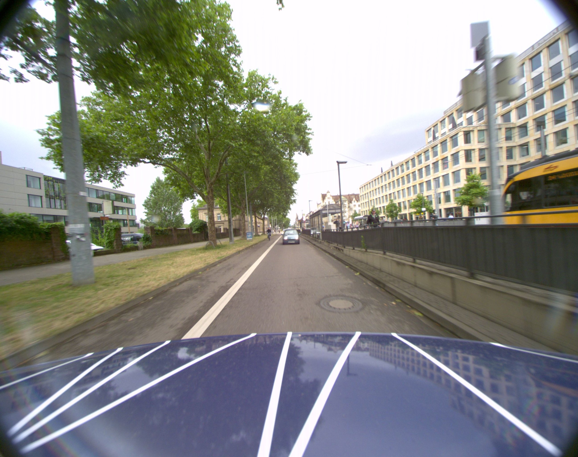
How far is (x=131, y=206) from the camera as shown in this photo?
64.9 m

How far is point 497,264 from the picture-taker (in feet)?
8.77

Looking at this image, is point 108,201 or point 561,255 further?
point 108,201

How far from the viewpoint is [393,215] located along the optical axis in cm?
5684

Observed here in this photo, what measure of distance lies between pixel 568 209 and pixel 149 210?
56.8m

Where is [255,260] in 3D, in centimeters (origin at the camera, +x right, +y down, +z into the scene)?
(-182, 157, 1076)

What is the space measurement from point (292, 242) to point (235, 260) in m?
9.36

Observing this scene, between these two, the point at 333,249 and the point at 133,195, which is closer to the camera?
the point at 333,249

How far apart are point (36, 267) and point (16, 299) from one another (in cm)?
960

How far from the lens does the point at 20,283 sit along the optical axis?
26.0ft

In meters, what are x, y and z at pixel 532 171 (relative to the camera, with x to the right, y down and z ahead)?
(10.37, -2.51, 8.69)

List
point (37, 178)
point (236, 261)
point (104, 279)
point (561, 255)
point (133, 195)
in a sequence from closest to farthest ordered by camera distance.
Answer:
point (561, 255)
point (104, 279)
point (236, 261)
point (37, 178)
point (133, 195)

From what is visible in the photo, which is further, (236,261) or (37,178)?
(37,178)

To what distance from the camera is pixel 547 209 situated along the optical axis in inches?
340

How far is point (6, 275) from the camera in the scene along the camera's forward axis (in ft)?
32.2

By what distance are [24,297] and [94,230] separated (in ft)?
207

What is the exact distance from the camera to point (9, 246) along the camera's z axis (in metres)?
11.3

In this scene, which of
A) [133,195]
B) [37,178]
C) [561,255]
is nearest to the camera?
[561,255]

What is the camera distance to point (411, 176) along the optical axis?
57.2 m

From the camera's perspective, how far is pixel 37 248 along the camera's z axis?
12486mm

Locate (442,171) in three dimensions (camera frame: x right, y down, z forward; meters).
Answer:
(34.49, -13.47, 45.96)

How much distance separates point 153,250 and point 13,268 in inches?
388

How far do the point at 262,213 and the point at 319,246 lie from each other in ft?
132
